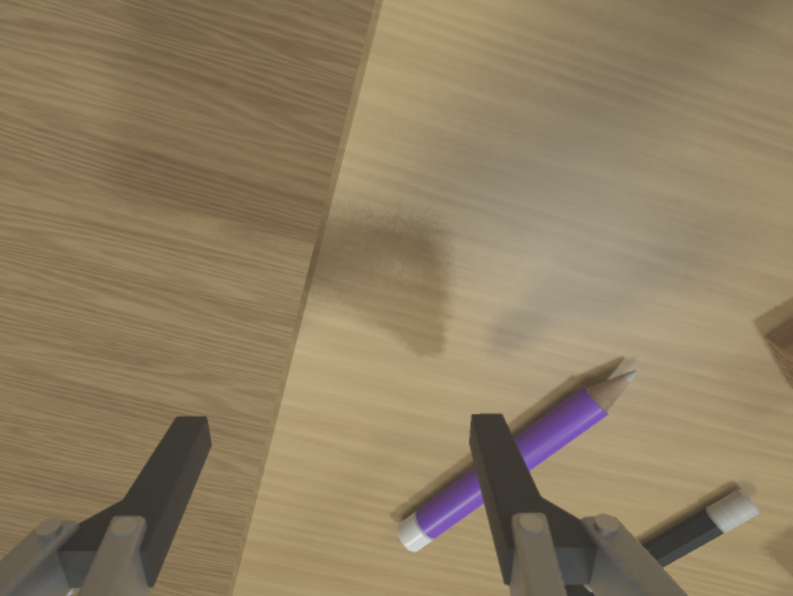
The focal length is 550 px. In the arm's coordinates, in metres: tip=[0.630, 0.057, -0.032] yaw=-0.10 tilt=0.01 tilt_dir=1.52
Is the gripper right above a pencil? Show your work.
Pencil: pixel (681, 539)
Going straight down, the gripper lands at: (345, 370)
Gap right in the image ≈ 0.121 m
Gap up in the image ≈ -0.067 m
Image right, in the arm's axes = (cos(yaw), sin(yaw)) = (cos(-0.10), sin(-0.10)) = (0.995, -0.100)
Image up, in the arm's axes = (-sin(yaw), cos(yaw)) = (0.100, 0.995)
Move = gap right × image right + gap up × image up = 0.121 × (0.995, -0.100) + (-0.067) × (0.100, 0.995) = (0.114, -0.079) m
Goal = tip + move = (0.630, 0.057) + (0.114, -0.079) = (0.744, -0.022) m
Distance to move = √(0.114² + (-0.079)²) = 0.139 m
Lined up (within 0.02 m)? 0.139 ≥ 0.02, so no
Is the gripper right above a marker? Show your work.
Marker: pixel (532, 450)
Going straight down, the gripper lands at: (345, 370)
Gap right in the image ≈ 0.062 m
Gap up in the image ≈ -0.024 m
Image right, in the arm's axes = (cos(yaw), sin(yaw)) = (cos(-0.10), sin(-0.10)) = (0.995, -0.100)
Image up, in the arm's axes = (-sin(yaw), cos(yaw)) = (0.100, 0.995)
Move = gap right × image right + gap up × image up = 0.062 × (0.995, -0.100) + (-0.024) × (0.100, 0.995) = (0.059, -0.030) m
Goal = tip + move = (0.630, 0.057) + (0.059, -0.030) = (0.689, 0.027) m
Distance to move = √(0.059² + (-0.030)²) = 0.066 m
Lined up (within 0.02 m)? 0.066 ≥ 0.02, so no
